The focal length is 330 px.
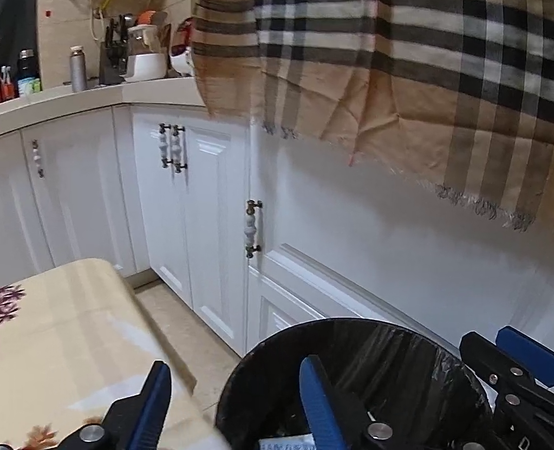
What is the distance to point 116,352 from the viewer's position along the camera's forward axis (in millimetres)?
204

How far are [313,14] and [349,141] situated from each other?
0.559 feet

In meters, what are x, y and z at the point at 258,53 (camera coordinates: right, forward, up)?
(-0.019, 0.443, 0.255)

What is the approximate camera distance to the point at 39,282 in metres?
0.271

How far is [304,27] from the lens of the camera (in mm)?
366

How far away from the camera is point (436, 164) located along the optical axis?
0.306 meters

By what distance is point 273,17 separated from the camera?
15.48 inches

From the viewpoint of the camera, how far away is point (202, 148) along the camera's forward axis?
27.94 inches

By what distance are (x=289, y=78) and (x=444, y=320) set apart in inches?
14.63

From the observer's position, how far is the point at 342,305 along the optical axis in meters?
0.527

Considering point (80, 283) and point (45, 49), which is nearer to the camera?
point (80, 283)

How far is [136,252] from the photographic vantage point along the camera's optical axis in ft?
3.807

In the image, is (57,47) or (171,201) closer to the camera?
(171,201)

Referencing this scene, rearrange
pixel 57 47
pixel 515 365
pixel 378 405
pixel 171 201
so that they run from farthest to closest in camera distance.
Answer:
pixel 57 47 → pixel 171 201 → pixel 378 405 → pixel 515 365

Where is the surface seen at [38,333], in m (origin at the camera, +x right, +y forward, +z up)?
(-0.194, 0.210, -0.082)

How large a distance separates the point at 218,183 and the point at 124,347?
1.715 ft

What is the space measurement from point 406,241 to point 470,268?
9.4 cm

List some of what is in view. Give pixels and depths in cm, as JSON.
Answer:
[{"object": "flowered tablecloth", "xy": [41, 334], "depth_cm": 20.9}, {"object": "plaid cloth", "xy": [447, 58], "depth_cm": 26.0}]
